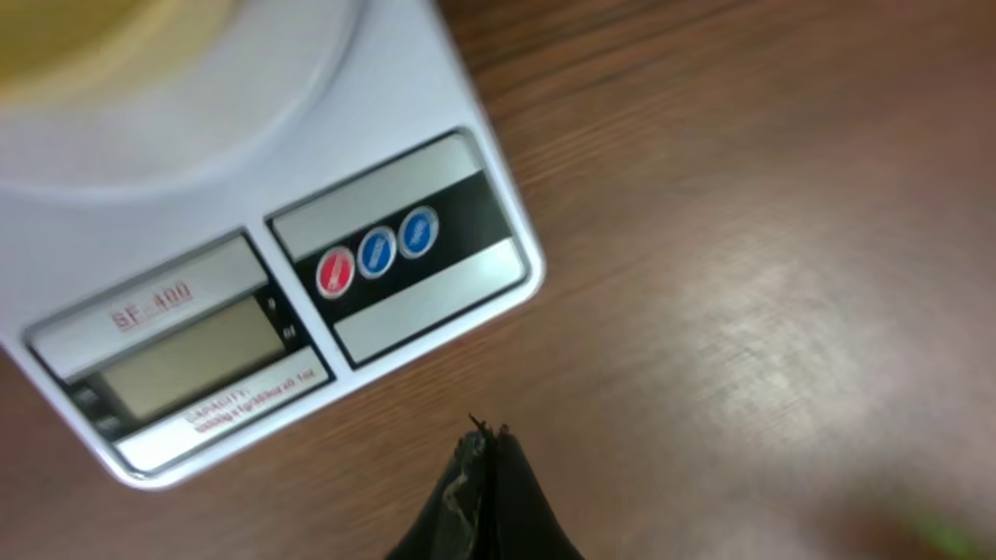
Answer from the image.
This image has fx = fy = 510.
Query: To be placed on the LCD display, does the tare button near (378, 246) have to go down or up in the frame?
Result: down
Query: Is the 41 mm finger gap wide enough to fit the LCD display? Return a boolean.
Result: true
